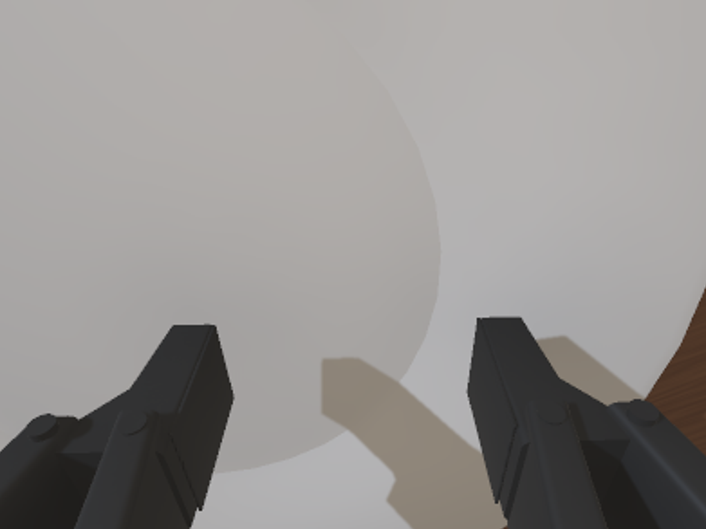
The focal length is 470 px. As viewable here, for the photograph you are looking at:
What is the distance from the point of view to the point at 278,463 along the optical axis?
153 mm

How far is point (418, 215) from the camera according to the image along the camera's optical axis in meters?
0.109

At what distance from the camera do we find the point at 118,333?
126mm

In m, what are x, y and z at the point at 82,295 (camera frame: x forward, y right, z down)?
(0.120, -0.068, 0.008)

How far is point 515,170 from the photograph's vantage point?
0.320ft

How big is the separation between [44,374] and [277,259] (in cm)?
7.8

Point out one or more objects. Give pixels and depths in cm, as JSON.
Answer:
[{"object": "plate", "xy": [244, 201], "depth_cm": 10.7}]

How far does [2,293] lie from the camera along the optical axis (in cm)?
12.0

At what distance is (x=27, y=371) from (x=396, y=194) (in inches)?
4.47

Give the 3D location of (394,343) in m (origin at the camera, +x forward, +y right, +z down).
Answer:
(0.128, 0.012, 0.022)

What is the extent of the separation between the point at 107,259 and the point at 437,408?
96 millimetres

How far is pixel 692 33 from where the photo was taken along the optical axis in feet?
0.252

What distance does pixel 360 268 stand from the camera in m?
0.116

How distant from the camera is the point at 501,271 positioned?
111mm
